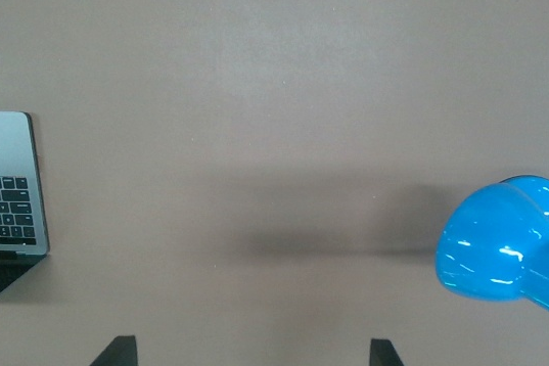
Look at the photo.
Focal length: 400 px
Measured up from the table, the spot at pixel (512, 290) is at 0.245 m.
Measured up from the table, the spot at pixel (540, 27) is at 0.000 m.
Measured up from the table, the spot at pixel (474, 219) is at 0.215 m.
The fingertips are 0.406 m off the table.
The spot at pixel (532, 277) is 0.258 m above the table.
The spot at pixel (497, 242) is 0.234 m above the table.
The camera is 0.549 m above the table.
